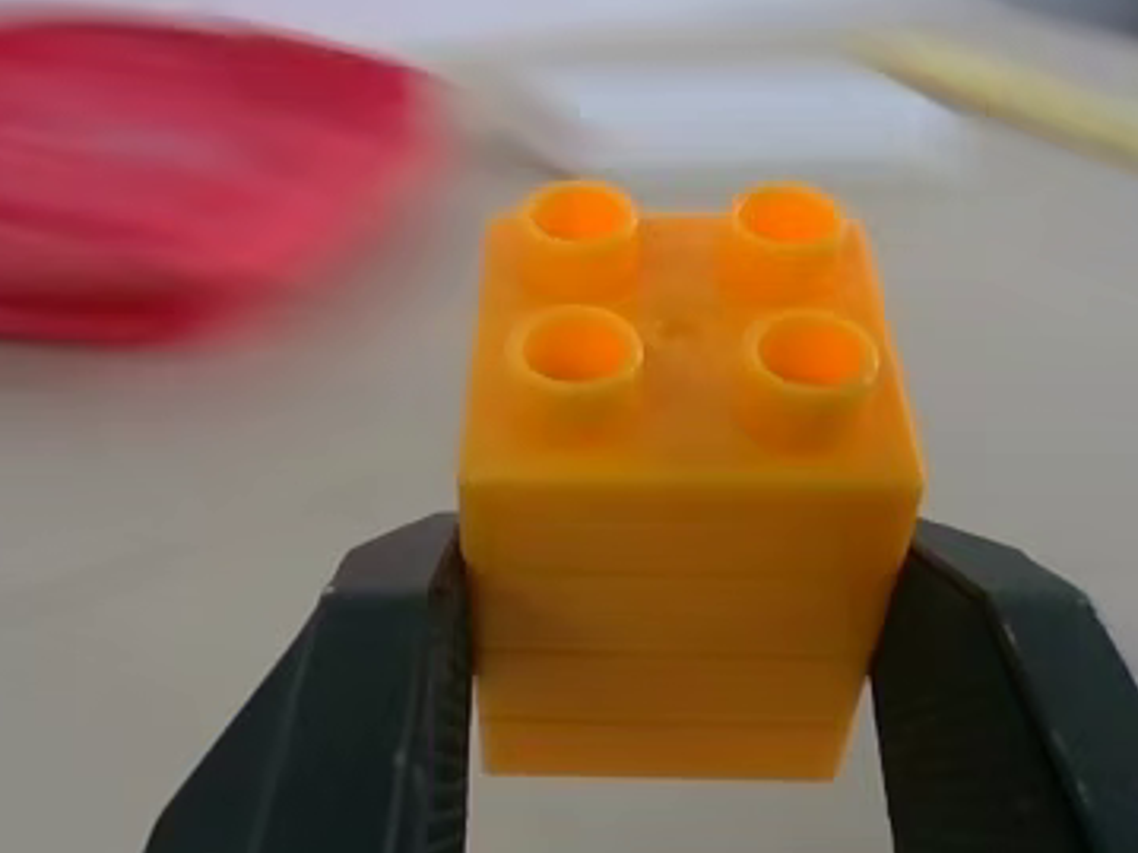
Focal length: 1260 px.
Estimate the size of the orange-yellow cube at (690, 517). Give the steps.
Physical size ≈ 4.7 cm
Opposite edges: (686, 775), (695, 217)
Size in the image = √((695 − 686)² + (775 − 217)²) = 558 px
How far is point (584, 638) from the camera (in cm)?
9.5
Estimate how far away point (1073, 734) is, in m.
0.066
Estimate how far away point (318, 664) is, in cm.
7.3
